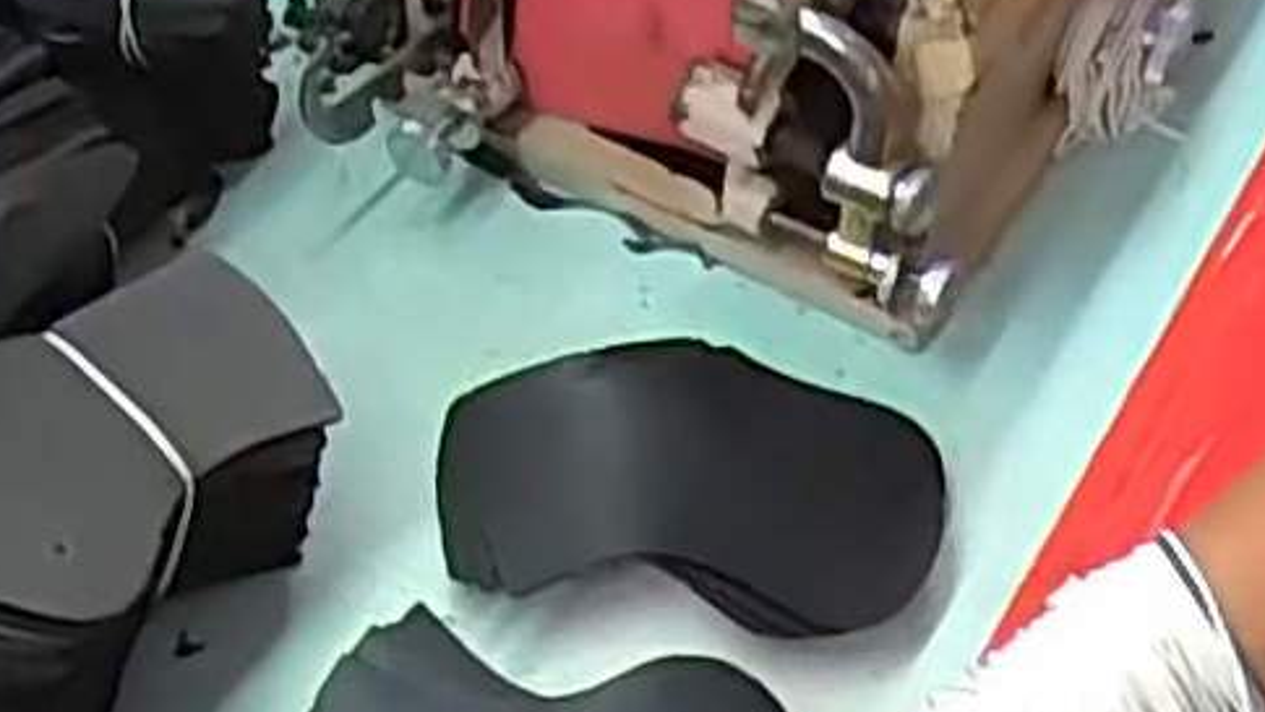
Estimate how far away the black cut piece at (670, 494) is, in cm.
55.1
